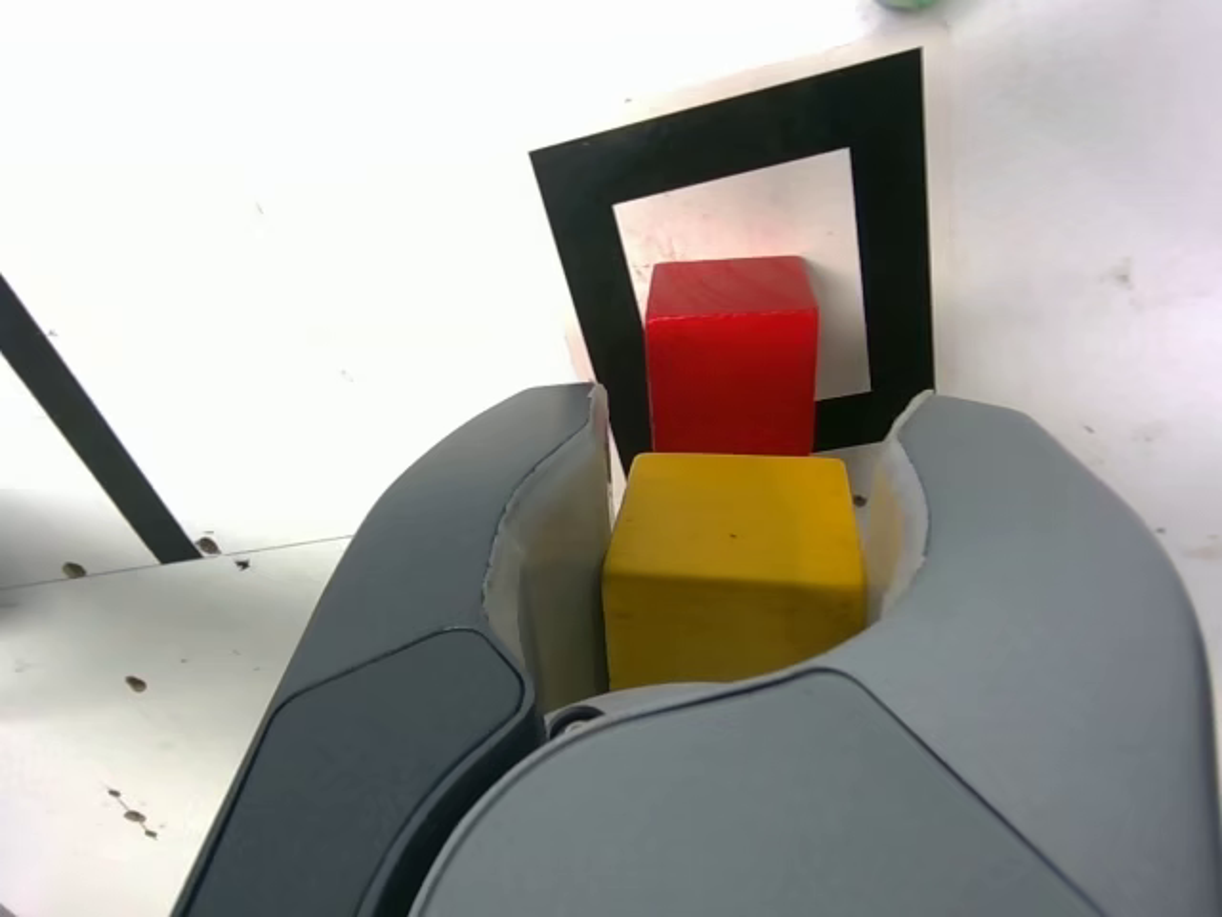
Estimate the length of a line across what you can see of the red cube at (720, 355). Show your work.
Physical span ≈ 3.9 cm
Edges: (648, 355), (816, 355)
Apparent span = 816 - 648 = 168 px
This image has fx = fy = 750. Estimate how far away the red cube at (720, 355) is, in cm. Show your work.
Depth = focal length * physical span / apparent span = 750 * 3.9 / 168 = 17.4 cm
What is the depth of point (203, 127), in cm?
19.7
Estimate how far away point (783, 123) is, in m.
0.183
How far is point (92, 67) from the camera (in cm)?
19.2
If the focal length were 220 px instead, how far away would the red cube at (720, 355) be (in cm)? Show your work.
Depth = focal length * physical span / apparent span = 220 * 3.9 / 168 = 5.1 cm
